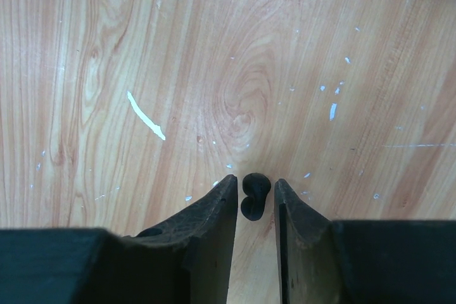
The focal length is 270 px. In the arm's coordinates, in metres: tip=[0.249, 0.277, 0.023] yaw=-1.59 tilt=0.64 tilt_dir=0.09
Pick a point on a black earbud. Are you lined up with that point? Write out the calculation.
Black earbud: pixel (256, 186)
Spot straight below the gripper: (255, 180)
Error right in the image ≈ 0.000 m
Error up in the image ≈ -0.003 m
Image right, in the arm's axes = (cos(yaw), sin(yaw)) = (cos(-1.59), sin(-1.59)) = (-0.019, -1.000)
Image up, in the arm's axes = (-sin(yaw), cos(yaw)) = (1.000, -0.019)
Move = error right × image right + error up × image up = 0.000 × (-0.019, -1.000) + (-0.003) × (1.000, -0.019) = (-0.003, 0.000) m
Goal = tip + move = (0.249, 0.277) + (-0.003, 0.000) = (0.246, 0.277) m
Distance to move = √((-0.003)² + 0.000²) = 0.003 m
Lined up (within 0.02 m)? 0.003 < 0.02, so yes
